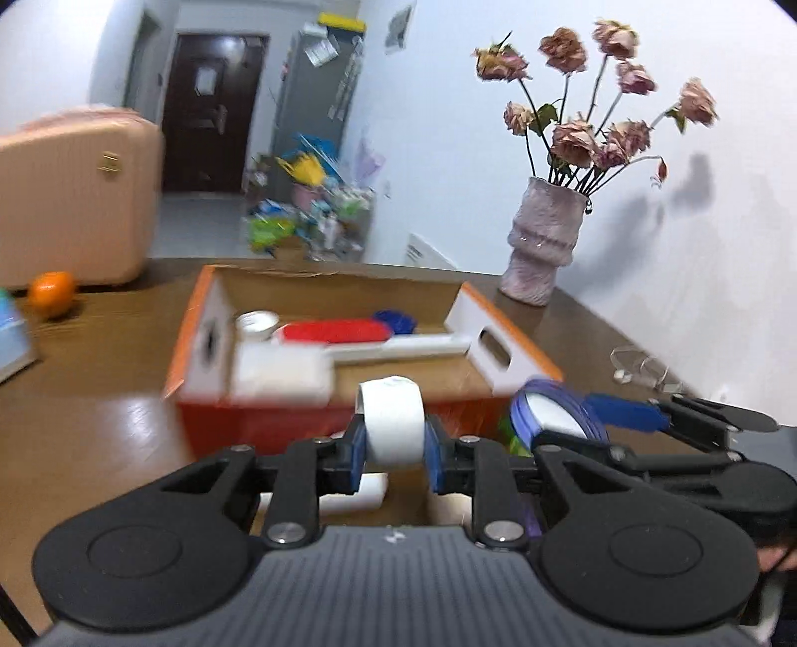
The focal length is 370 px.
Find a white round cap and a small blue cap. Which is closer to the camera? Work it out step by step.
White round cap: pixel (256, 323), depth: about 39.5 cm
Small blue cap: pixel (396, 322), depth: about 46.2 cm
Depths: 39.5 < 46.2
Answer: white round cap
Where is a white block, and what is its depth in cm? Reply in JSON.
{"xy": [281, 371], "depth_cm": 29.8}
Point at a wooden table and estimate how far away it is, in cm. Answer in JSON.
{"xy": [95, 423], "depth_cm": 23.1}
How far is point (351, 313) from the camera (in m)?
0.465
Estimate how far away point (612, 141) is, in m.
0.471
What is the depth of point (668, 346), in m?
0.595
